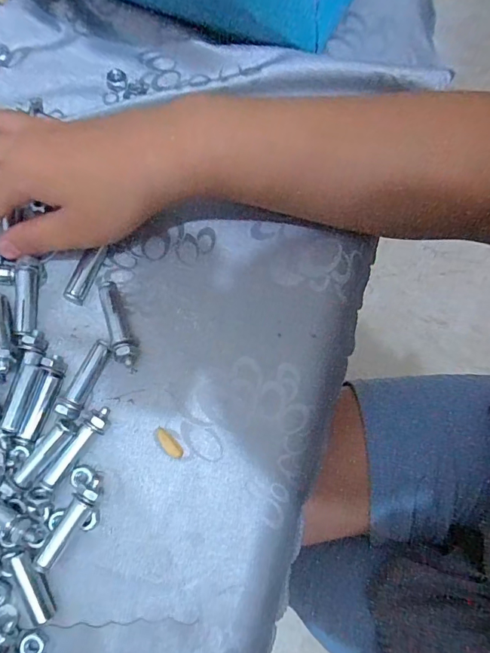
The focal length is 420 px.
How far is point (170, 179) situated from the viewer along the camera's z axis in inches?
9.44

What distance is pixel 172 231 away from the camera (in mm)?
292

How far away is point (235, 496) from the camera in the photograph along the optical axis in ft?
0.76

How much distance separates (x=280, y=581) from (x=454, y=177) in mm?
256

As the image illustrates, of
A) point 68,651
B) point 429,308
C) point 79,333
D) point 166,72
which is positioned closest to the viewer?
point 68,651

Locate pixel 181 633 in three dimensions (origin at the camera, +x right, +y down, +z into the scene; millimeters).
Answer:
(-35, 168, 204)

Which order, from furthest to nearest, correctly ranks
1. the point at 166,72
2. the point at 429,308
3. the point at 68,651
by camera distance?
the point at 429,308 → the point at 166,72 → the point at 68,651

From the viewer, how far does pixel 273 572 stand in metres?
0.23

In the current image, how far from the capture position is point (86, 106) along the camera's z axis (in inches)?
12.83

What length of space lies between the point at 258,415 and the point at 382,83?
236 millimetres

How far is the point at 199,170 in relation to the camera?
0.24m

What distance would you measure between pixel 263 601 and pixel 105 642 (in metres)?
0.09

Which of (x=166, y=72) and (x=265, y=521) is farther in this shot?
(x=166, y=72)

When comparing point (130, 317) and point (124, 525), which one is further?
point (130, 317)

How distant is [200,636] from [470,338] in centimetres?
107.0

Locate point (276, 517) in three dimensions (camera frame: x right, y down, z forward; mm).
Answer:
(18, 112, 232)

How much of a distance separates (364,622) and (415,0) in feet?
1.73

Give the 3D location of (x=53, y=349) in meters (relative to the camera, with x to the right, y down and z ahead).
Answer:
(-0.120, 0.016, 0.259)

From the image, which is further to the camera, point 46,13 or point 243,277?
point 46,13

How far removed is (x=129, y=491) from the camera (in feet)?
0.75

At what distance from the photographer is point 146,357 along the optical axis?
261mm

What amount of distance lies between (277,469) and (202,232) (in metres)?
0.16

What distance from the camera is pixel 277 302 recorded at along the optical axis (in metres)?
0.28
